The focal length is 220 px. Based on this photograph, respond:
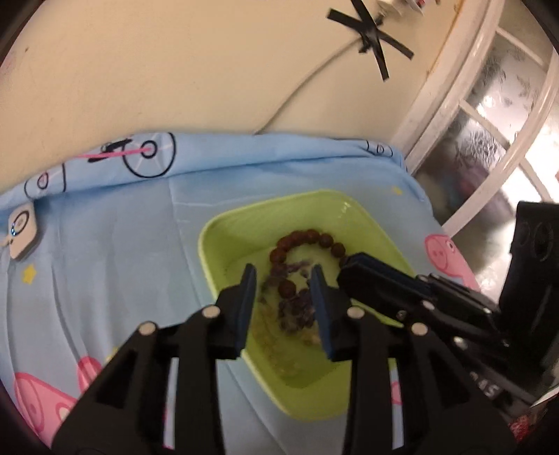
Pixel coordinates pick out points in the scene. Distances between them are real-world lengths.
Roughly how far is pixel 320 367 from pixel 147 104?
33.1cm

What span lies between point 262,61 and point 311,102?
0.11m

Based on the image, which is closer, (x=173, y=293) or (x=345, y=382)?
(x=345, y=382)

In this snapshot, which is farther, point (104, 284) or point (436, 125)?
point (436, 125)

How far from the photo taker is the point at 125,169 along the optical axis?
0.657 ft

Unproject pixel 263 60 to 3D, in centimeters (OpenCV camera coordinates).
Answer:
(-2.4, -20.4, 21.6)

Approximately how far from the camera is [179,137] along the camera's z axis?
23.2 cm

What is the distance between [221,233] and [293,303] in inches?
3.36

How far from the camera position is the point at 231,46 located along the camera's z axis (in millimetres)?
185

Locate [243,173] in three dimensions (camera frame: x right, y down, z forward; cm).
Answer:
(-5.3, -6.7, 28.8)

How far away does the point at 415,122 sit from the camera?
0.43 m

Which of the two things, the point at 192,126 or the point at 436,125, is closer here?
the point at 192,126

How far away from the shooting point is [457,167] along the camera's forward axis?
40.2 centimetres

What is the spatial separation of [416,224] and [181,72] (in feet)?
1.41

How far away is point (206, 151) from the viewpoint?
0.831 feet

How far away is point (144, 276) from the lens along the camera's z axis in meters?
0.17

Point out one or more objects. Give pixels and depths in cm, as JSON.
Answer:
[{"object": "green tray", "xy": [224, 231], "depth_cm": 17.6}]

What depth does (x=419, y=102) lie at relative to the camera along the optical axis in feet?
1.29
